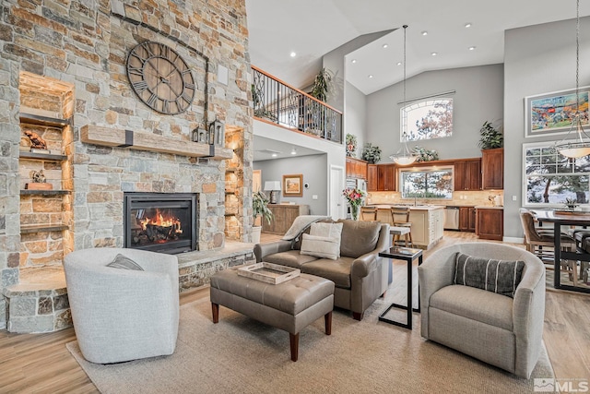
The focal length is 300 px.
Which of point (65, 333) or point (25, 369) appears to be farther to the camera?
point (65, 333)

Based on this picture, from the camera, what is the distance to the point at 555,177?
711 centimetres

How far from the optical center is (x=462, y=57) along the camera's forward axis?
8.82 meters

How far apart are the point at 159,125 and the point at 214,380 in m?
3.15

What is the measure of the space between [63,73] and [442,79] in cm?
1043

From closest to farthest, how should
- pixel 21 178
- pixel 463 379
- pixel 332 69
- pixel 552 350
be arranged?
pixel 463 379 < pixel 552 350 < pixel 21 178 < pixel 332 69

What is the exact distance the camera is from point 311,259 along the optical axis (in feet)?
11.4

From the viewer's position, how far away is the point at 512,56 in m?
7.41

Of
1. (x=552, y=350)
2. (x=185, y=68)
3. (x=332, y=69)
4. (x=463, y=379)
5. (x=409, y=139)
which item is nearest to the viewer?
(x=463, y=379)

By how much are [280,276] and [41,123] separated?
3053 mm

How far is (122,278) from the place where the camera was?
2.09 meters

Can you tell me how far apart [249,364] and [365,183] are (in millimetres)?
9099

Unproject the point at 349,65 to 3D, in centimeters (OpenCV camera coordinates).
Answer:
(167, -400, 902)

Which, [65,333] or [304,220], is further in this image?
[304,220]

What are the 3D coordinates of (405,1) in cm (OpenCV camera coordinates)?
(239, -424, 641)

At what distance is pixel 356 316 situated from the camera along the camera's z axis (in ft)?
9.55

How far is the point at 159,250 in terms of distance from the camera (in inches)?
156

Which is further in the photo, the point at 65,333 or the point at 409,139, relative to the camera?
the point at 409,139

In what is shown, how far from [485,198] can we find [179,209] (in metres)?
9.25

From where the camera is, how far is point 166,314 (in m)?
2.19

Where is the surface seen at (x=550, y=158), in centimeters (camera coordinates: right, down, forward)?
(613, -93, 707)

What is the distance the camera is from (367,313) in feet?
10.1

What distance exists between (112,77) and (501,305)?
4447mm
